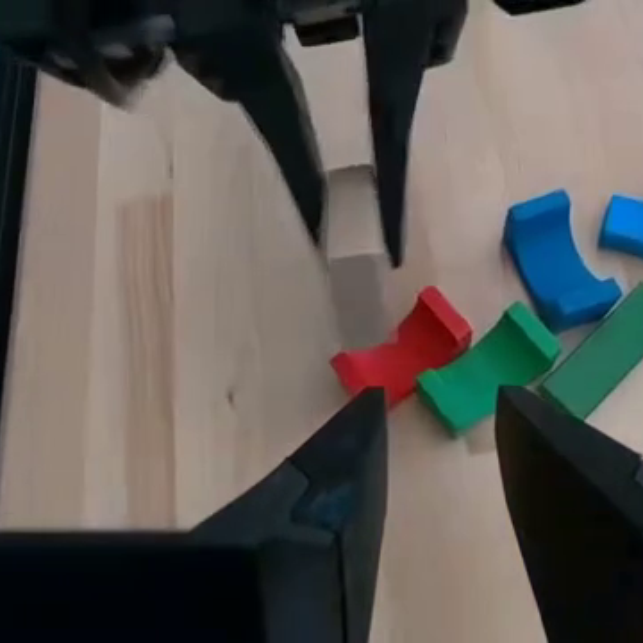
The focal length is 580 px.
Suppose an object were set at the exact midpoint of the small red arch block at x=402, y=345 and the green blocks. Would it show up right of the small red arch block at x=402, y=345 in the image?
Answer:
yes
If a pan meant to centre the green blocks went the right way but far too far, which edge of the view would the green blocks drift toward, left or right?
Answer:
left
